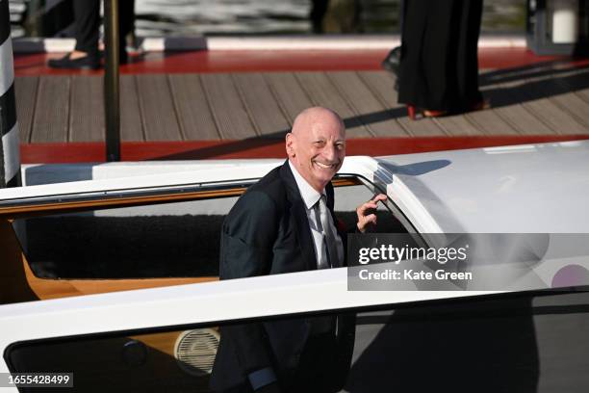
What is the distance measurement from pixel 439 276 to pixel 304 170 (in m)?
1.23

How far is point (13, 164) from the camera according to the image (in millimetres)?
12133

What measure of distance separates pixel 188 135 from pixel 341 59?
4549 mm

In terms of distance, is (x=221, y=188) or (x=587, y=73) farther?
(x=587, y=73)

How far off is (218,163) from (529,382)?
24.1 ft

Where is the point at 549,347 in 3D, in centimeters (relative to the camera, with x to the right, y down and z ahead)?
(67, 39, 607)

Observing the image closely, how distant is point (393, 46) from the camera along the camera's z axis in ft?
67.3

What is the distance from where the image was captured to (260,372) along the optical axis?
20.1 ft

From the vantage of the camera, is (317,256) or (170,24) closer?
(317,256)

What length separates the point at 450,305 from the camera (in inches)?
234

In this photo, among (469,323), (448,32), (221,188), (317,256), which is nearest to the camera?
(469,323)

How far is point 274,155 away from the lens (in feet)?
46.5

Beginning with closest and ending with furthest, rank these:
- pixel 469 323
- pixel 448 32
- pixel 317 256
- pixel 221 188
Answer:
pixel 469 323
pixel 317 256
pixel 221 188
pixel 448 32

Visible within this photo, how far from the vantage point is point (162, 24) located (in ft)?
122

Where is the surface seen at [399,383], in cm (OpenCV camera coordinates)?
(28, 49, 607)

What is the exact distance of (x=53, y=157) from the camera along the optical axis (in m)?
14.0

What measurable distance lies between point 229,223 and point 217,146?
7.67 metres

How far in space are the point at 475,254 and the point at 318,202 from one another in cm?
114

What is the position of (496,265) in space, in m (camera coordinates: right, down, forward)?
(0.53, 0.18, 6.07)

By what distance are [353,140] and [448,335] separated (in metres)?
8.94

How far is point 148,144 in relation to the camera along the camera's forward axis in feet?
48.5

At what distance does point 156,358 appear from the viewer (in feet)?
19.2

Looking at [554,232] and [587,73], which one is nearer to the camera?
[554,232]
